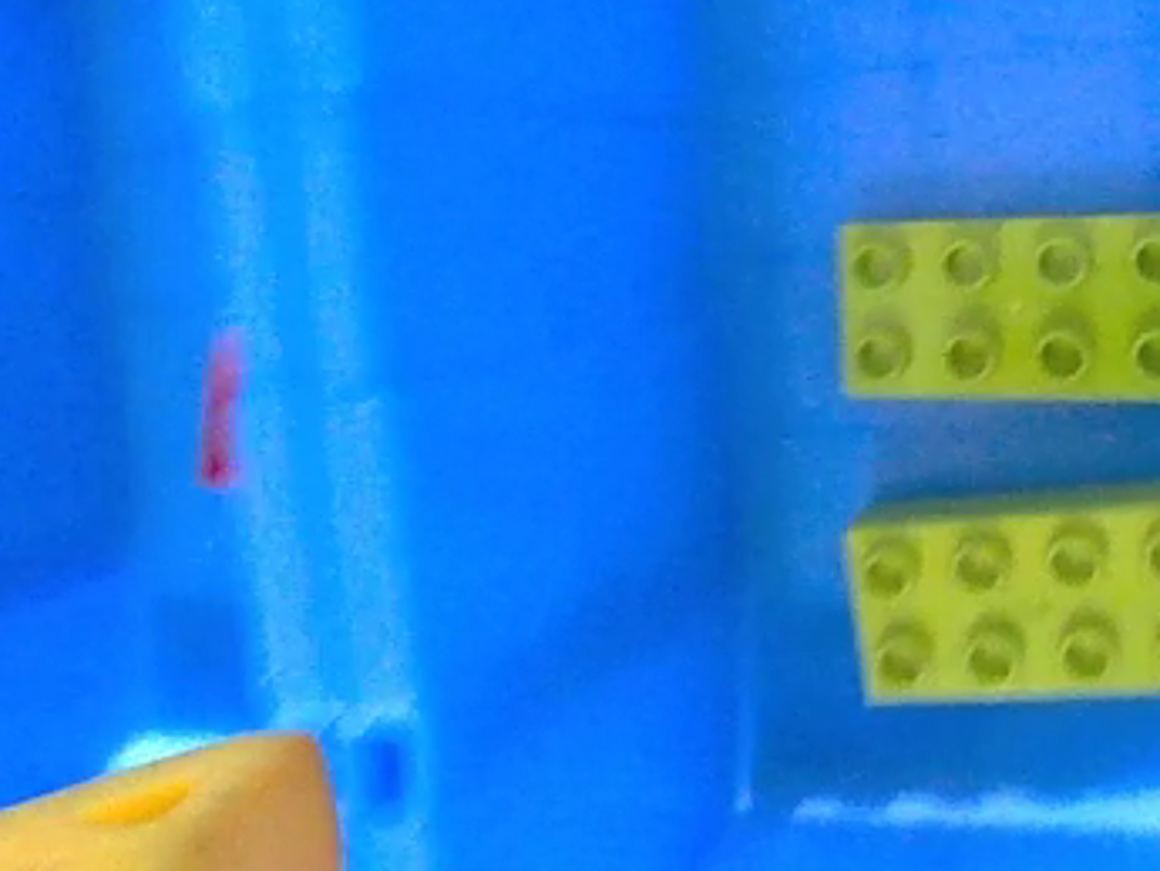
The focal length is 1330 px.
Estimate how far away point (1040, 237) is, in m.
0.229
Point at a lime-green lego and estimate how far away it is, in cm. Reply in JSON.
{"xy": [1074, 593], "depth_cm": 21.9}
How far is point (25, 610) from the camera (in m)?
0.279
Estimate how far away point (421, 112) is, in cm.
17.3
